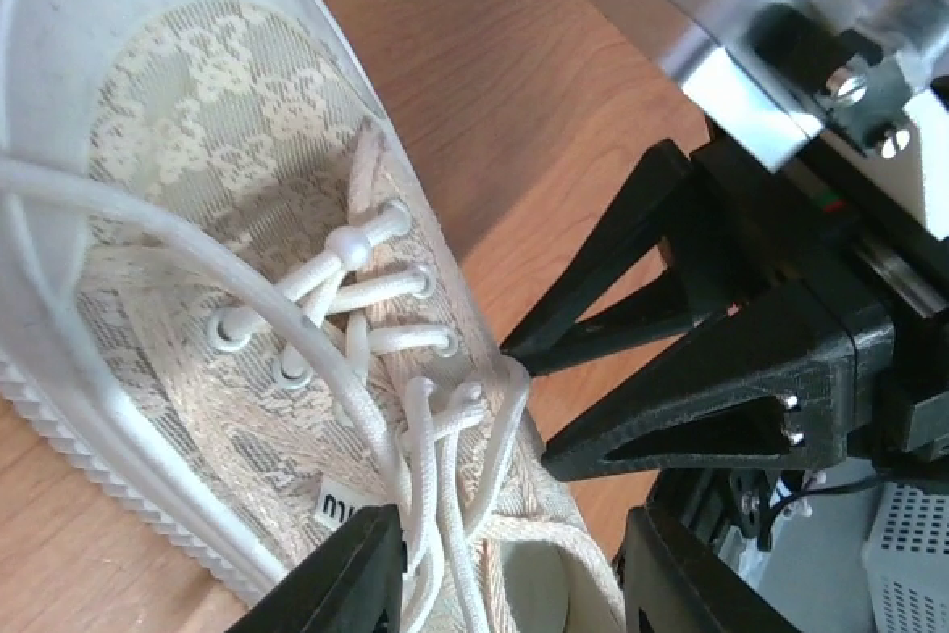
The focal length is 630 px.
If the box drawn around the white bead near (349, 243) is expanded until it covers the shoe too, which vertical edge of the box stays where it was, the right or left one?
right
In a horizontally flipped copy of this photo, which side would the white bead near (349, 243) be on compared with the shoe, right or left?
left
